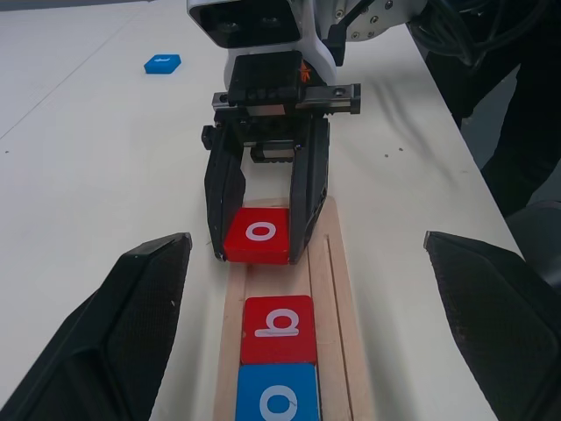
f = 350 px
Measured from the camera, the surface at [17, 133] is 314 mm away.
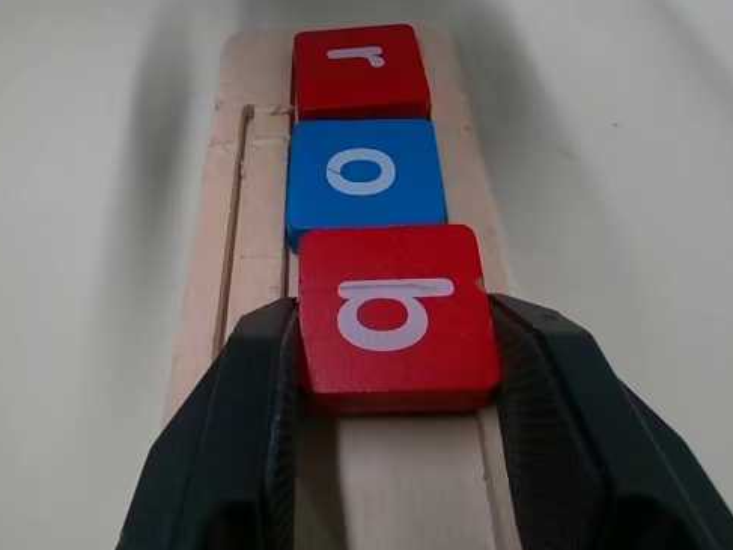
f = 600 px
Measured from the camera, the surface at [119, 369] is 116 mm away.
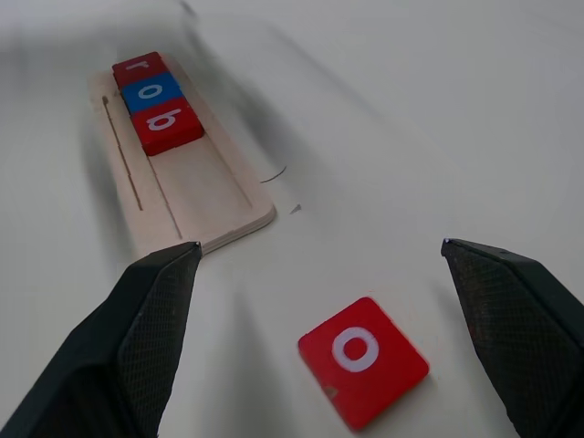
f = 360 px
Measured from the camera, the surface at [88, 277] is 152 mm away.
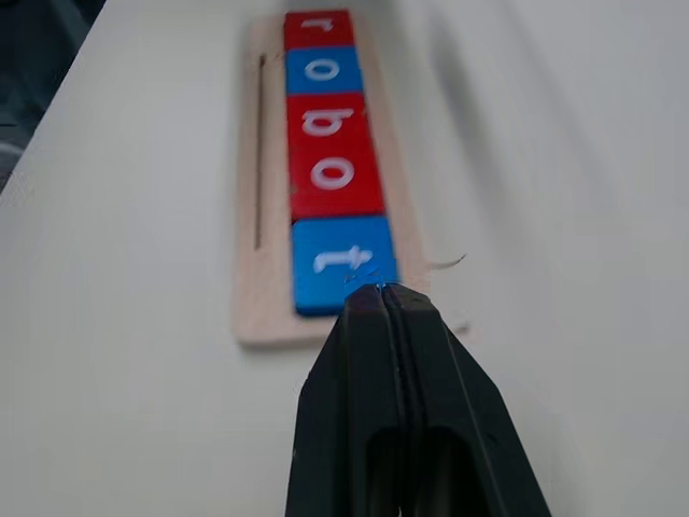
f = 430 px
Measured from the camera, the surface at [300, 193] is 136 mm away.
